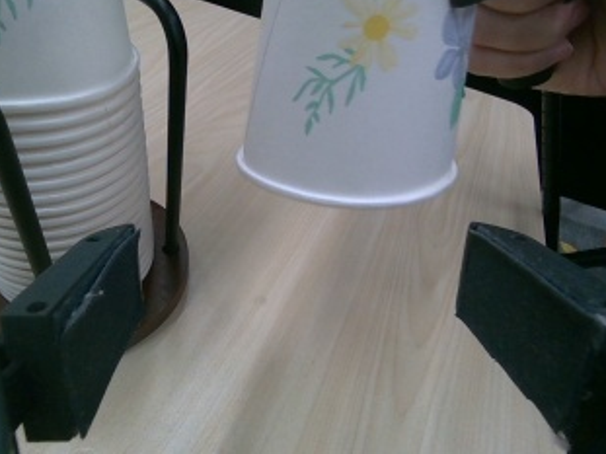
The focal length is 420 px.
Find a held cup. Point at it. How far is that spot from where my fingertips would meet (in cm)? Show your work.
Where the fingertips would meet: pixel (295, 248), depth ≈ 11.4 cm
Held cup: pixel (353, 94), depth ≈ 10.6 cm
Ahead = object depth − fingertip depth = 10.6 − 11.4 = -0.8 cm
Right of the fingertips ≈ 1.4 cm
Down from the fingertips ≈ -3.9 cm
Straight-line distance = √(ahead² + right² + down²) = √((-0.8)² + 1.4² + (-3.9)²) = 4.2 cm
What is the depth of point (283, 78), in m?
0.111
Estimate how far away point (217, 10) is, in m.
0.539
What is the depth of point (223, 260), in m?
0.234
